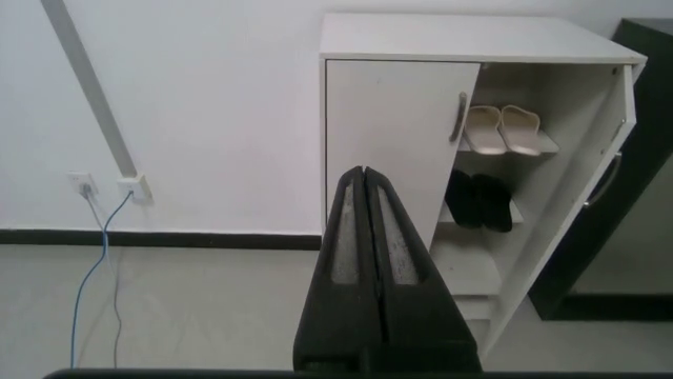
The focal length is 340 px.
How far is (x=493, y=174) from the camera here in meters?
0.977

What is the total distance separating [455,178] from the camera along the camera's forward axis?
92.0cm

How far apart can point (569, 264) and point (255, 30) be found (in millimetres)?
941

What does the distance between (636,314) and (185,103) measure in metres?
1.414

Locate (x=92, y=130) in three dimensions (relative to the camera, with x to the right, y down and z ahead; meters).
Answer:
(-0.644, -0.168, 0.908)

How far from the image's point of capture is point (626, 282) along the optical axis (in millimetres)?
923

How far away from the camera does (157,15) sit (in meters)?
0.733

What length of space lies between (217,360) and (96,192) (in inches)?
24.59

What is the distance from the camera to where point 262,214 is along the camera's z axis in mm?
1102

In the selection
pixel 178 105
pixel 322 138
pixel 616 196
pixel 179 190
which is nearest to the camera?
pixel 322 138

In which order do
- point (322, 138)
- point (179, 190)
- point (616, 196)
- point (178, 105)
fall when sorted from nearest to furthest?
1. point (322, 138)
2. point (616, 196)
3. point (178, 105)
4. point (179, 190)

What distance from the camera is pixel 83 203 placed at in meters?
1.080

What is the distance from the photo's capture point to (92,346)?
95.1 cm

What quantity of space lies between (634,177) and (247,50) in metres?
0.852

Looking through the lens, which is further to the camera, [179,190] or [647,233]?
[179,190]

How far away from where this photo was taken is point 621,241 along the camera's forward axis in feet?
2.560

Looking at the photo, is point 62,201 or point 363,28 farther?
point 62,201

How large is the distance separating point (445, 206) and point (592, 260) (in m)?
0.371

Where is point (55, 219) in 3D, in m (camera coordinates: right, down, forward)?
(-0.921, 0.086, 1.126)

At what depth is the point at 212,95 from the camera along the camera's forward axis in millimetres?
847

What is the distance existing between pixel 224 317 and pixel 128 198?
47.0cm

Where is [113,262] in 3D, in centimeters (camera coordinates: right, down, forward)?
(-74.4, 23.1, 114.9)
